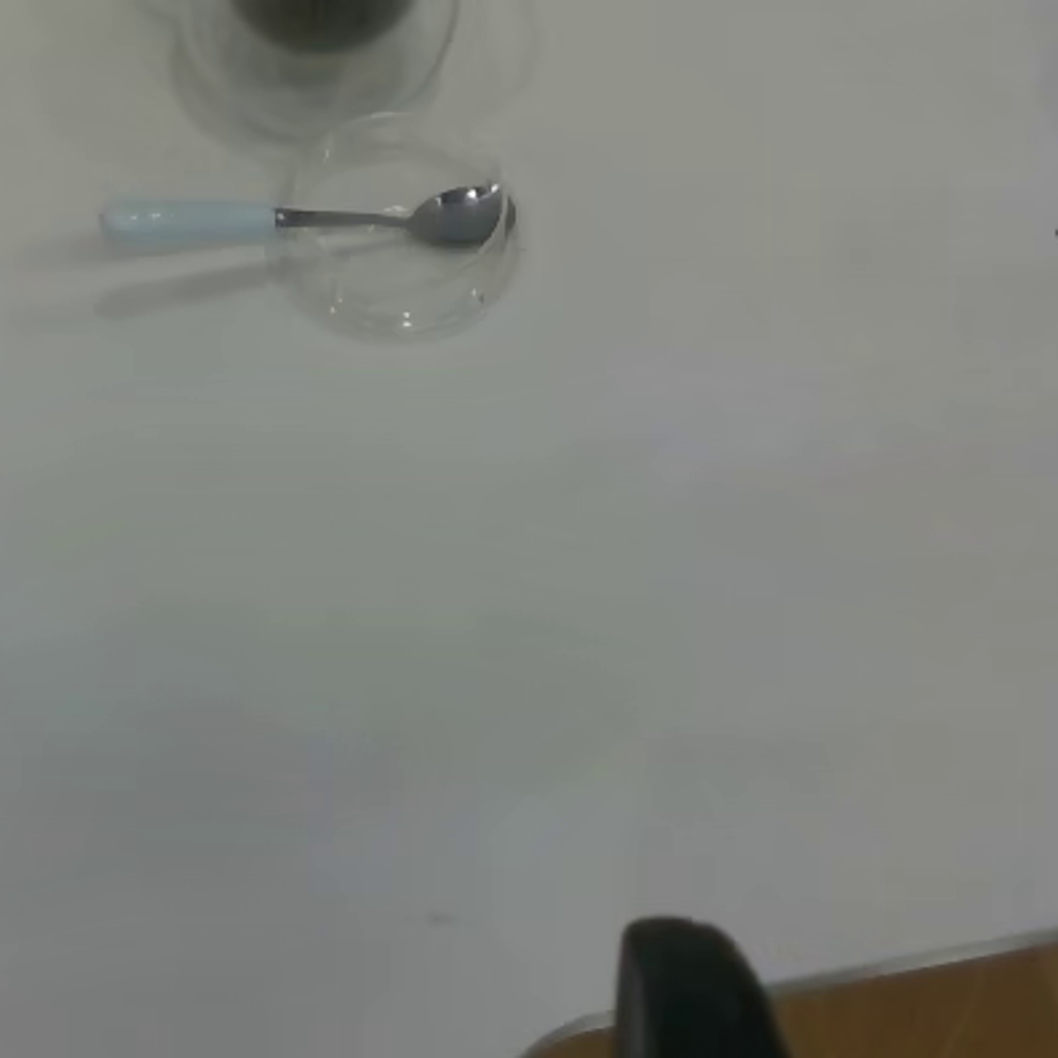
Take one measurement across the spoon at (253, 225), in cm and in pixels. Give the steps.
Physical span ≈ 14.2 cm
Edge pixels: (105, 232), (500, 215)
Span in pixels = sqrt((500 - 105)^2 + (232 - 215)^2) = 395 px
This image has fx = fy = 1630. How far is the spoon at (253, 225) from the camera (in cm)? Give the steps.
Distance = focal length * physical span / span in pixels = 1630 * 14.2 / 395 = 58.6 cm
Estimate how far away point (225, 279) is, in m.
0.581
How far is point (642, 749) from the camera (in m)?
0.513
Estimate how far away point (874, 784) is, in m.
0.510
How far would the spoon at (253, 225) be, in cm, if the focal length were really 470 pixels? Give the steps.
Distance = focal length * physical span / span in pixels = 470 * 14.2 / 395 = 16.9 cm
